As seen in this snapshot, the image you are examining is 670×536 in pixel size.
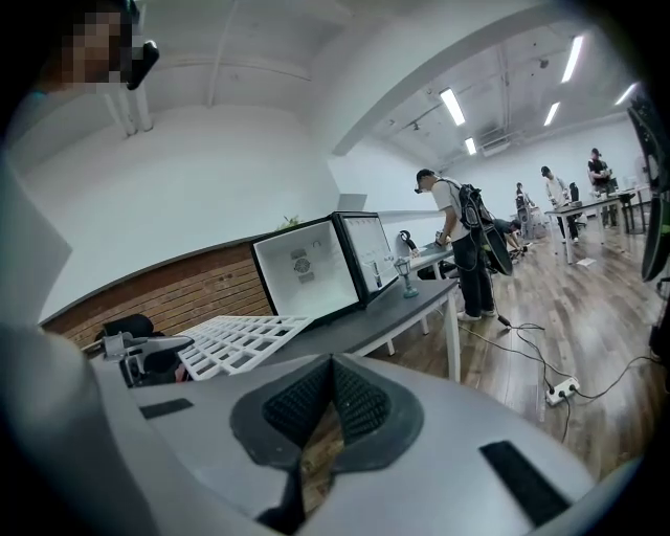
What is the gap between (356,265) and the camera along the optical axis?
0.710 metres

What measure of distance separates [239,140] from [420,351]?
251.4cm

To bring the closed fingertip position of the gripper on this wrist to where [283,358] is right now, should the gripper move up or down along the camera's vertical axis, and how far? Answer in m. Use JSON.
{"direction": "down", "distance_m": 0.263}

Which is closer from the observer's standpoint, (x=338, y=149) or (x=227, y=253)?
(x=227, y=253)

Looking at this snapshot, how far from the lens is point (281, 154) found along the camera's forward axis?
1313 mm

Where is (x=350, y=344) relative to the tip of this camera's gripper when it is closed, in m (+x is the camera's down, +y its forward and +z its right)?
(0.183, 0.369, 0.054)

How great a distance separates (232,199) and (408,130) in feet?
12.732

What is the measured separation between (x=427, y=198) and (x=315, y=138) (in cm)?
297.9

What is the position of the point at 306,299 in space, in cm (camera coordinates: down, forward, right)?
(16.7, 89.4, -16.9)

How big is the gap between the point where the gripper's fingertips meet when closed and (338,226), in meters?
0.653

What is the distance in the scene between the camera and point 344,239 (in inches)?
27.67

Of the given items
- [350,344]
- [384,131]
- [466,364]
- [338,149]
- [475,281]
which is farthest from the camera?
[384,131]

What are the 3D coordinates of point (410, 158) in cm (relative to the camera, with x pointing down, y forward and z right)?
(-287.8, 331.3, 192.3)

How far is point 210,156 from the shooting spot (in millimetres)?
941

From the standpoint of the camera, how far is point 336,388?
0.314 feet

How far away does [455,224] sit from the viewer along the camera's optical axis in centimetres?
108.4

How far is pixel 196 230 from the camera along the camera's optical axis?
87.0 centimetres

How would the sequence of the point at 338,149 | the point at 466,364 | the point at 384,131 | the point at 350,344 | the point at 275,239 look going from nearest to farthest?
the point at 350,344 < the point at 275,239 < the point at 466,364 < the point at 338,149 < the point at 384,131

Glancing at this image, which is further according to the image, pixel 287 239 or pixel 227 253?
pixel 227 253

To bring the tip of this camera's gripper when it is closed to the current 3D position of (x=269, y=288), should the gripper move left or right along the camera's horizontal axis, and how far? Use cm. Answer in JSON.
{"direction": "left", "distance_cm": 28.1}

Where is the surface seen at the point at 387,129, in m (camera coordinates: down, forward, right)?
(-2.896, 2.495, 1.066)

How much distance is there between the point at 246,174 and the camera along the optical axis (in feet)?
3.641

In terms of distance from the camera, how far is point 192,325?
85.7cm

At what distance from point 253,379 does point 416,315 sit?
0.614m

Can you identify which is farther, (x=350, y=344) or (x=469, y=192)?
(x=469, y=192)

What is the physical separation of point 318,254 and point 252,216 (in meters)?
0.668

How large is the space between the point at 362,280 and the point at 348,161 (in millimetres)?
1558
